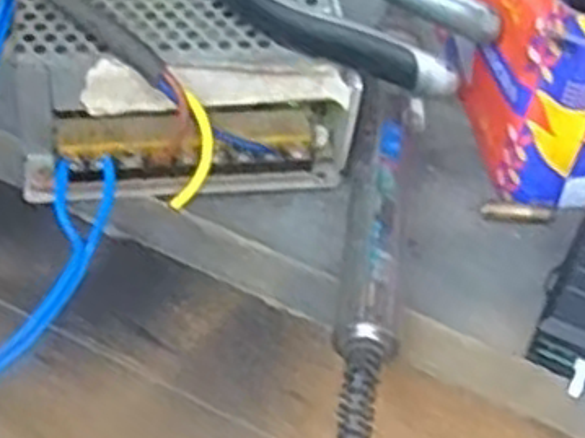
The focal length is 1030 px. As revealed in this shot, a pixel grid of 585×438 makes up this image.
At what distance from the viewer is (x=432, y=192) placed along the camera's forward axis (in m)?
0.374

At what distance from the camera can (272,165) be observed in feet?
1.180

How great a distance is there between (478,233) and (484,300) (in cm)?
2.9

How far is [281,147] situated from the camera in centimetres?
35.8

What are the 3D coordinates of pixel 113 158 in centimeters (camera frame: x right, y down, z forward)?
(-6.0, -2.0, 34.8)

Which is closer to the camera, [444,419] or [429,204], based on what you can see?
[444,419]

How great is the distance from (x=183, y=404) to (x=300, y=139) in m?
0.128

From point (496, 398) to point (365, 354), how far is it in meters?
0.043

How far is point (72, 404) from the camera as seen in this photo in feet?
1.603

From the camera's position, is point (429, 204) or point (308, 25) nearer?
point (308, 25)

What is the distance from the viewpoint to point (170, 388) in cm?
41.7

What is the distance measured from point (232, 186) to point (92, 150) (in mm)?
50

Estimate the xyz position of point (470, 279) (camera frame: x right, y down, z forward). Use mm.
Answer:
(60, 20, 347)

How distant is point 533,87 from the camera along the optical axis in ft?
1.104

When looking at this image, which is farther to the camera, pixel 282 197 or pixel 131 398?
pixel 131 398

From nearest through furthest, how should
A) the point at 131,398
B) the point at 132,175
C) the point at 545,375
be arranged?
the point at 545,375 → the point at 132,175 → the point at 131,398

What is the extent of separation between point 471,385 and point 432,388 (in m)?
0.014

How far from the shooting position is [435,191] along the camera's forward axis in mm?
374

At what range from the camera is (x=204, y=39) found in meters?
0.344

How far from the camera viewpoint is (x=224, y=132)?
1.153 ft

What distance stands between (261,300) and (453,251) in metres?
0.070

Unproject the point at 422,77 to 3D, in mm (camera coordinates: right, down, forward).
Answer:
(41, -44, 321)

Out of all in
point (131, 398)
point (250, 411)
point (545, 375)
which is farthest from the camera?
point (131, 398)
